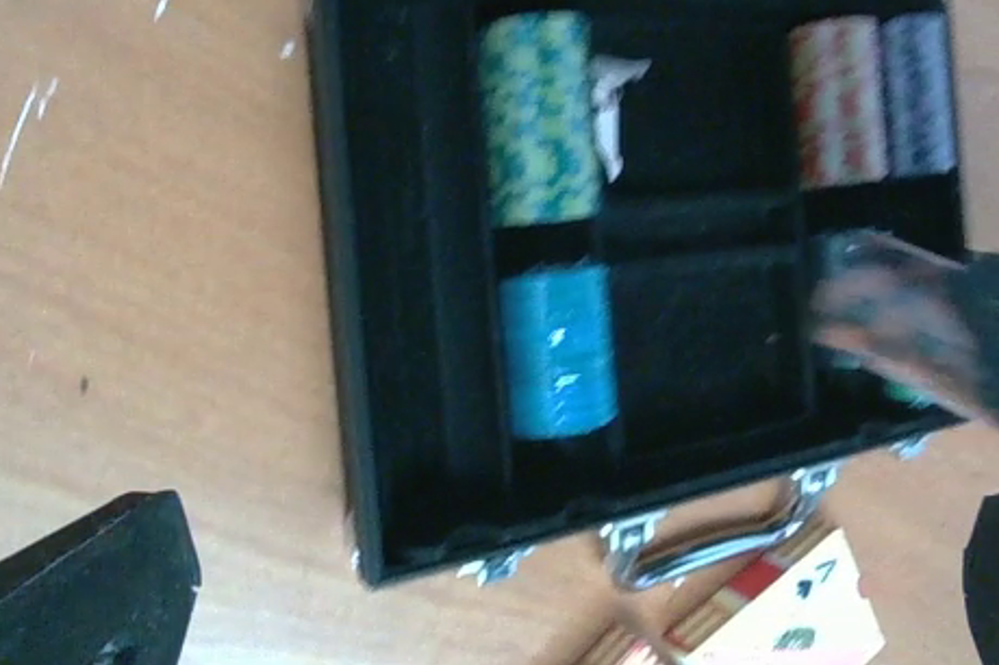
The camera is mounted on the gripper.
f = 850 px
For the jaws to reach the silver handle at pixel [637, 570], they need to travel 2.4 centimetres to the right, 19.3 centimetres down and 18.2 centimetres forward.
